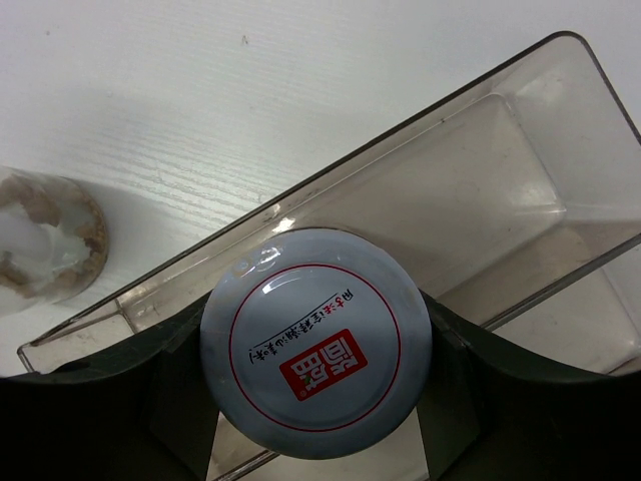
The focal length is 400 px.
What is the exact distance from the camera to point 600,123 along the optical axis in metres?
0.196

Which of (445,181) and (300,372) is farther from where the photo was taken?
(445,181)

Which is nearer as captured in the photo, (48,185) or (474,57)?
(48,185)

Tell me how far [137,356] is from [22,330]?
0.545ft

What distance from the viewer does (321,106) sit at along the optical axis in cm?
19.7

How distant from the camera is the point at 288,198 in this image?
0.642ft

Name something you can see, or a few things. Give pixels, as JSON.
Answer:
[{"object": "clear plastic tray", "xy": [401, 128]}]

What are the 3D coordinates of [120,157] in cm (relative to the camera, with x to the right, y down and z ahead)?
(-9.9, -4.1, 19.8)

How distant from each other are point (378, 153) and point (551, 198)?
0.296 ft

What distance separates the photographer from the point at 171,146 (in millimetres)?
198

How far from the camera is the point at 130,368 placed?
0.238ft

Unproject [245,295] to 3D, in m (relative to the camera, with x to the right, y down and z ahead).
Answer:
(-0.018, 0.014, 0.100)

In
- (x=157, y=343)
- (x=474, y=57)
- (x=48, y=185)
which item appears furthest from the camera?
(x=474, y=57)

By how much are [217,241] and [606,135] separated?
0.202 metres

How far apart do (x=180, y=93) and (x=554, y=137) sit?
0.618 ft

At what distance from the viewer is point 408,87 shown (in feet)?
0.644

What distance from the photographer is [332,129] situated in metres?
0.197

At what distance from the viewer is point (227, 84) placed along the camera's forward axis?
0.645 feet
